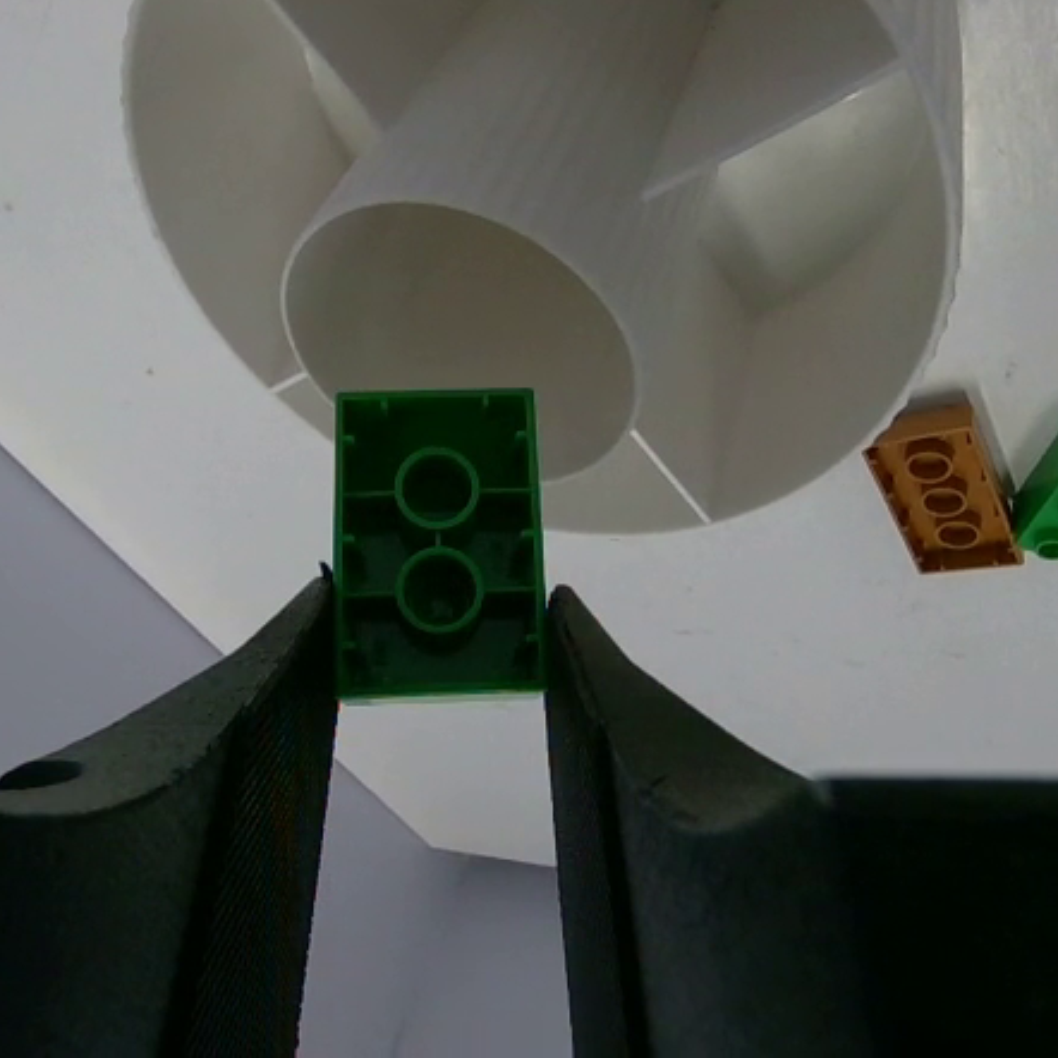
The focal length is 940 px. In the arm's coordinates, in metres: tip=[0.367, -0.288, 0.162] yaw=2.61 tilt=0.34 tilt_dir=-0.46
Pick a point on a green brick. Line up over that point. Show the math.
Green brick: at (434, 544)
Going straight down, the gripper lands at: (445, 600)
Gap right in the image ~ -0.004 m
Gap up in the image ~ 0.008 m
Image right, in the arm's axes = (cos(yaw), sin(yaw)) = (cos(2.61), sin(2.61)) = (-0.862, 0.507)
Image up, in the arm's axes = (-sin(yaw), cos(yaw)) = (-0.507, -0.862)
Move = gap right * image right + gap up * image up = -0.004 * (-0.862, 0.507) + 0.008 * (-0.507, -0.862) = (-0.001, -0.009) m
New position = tip + move = (0.367, -0.288) + (-0.001, -0.009) = (0.366, -0.297) m
Length of the move = sqrt((-0.001)**2 + (-0.009)**2) = 0.009 m
Lined up to begin with (within 0.02 m)? 0.009 < 0.02, so yes
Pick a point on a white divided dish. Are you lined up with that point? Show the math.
White divided dish: at (776, 269)
Going straight down, the gripper lands at: (445, 600)
Gap right in the image ~ 0.036 m
Gap up in the image ~ -0.020 m, ignoring height (the point only appears above the landing spot because of the viewpoint)
Image right, in the arm's axes = (cos(yaw), sin(yaw)) = (cos(2.61), sin(2.61)) = (-0.862, 0.507)
Image up, in the arm's axes = (-sin(yaw), cos(yaw)) = (-0.507, -0.862)
Move = gap right * image right + gap up * image up = 0.036 * (-0.862, 0.507) + (-0.020) * (-0.507, -0.862) = (-0.021, 0.035) m
New position = tip + move = (0.367, -0.288) + (-0.021, 0.035) = (0.346, -0.253) m
Length of the move = sqrt((-0.021)**2 + 0.035**2) = 0.041 m
Lined up (within 0.02 m)? 0.041 >= 0.02, so no
